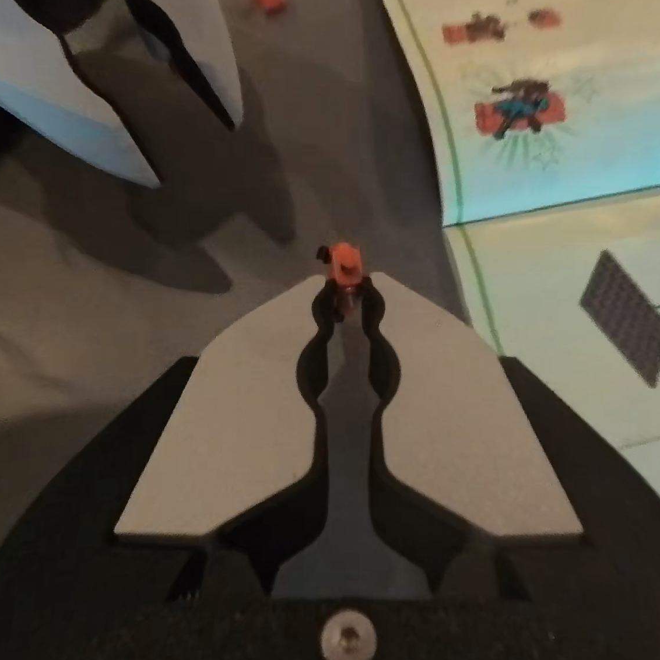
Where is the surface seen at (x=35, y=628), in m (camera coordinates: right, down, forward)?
(-0.034, 0.034, 0.057)

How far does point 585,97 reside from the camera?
0.18 m

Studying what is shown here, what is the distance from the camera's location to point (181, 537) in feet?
0.21

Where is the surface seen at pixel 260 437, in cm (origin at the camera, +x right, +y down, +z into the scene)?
(-1.1, 1.8, 7.9)

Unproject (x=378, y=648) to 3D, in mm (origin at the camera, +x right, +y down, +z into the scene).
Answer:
(5, 33, 50)

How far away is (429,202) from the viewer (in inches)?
8.00

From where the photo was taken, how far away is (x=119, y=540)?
2.59 inches

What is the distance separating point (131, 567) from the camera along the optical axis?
0.205ft

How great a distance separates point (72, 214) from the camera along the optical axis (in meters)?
0.21

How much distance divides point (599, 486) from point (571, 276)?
0.457 ft

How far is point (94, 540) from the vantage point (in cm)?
6.6

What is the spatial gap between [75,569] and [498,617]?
5.2 cm

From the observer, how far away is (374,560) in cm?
16.6

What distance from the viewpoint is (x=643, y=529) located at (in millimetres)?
64
